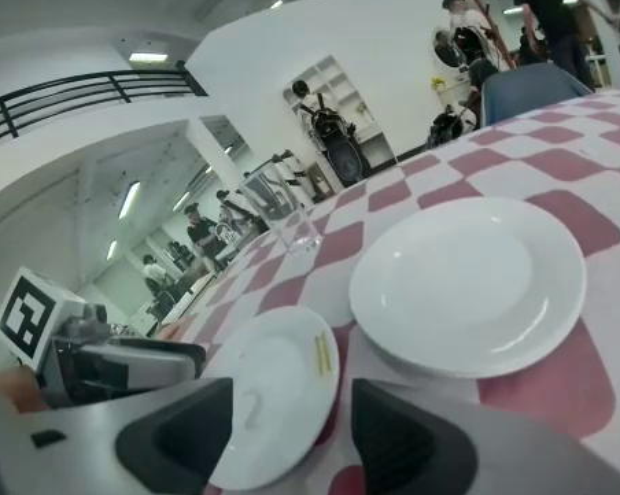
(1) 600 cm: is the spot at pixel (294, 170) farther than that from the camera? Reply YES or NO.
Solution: NO
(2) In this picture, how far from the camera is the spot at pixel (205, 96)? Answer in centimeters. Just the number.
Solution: 301.4
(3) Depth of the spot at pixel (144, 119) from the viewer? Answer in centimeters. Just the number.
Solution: 192.3
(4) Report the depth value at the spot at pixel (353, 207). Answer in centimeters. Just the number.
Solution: 34.7
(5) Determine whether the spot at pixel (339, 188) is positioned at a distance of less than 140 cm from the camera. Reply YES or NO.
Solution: NO
